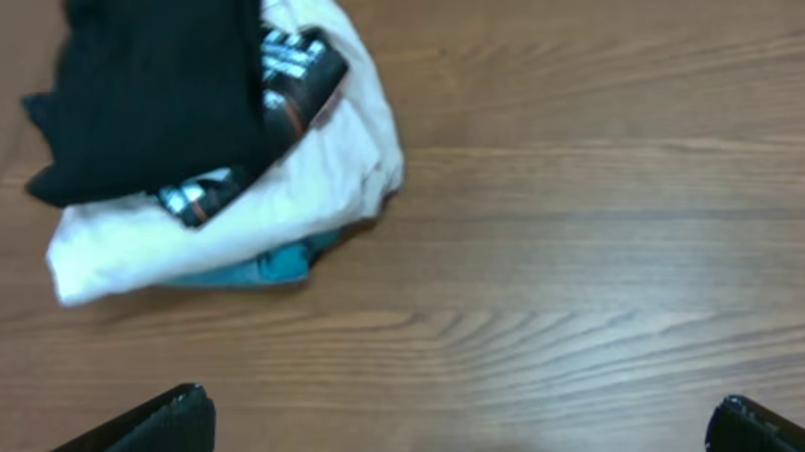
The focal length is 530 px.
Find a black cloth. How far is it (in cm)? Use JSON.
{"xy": [145, 117], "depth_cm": 35.5}
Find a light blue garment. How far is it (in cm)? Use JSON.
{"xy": [275, 268], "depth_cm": 42.8}
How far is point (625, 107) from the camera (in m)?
0.505
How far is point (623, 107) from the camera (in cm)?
50.5
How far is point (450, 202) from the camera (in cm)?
48.7
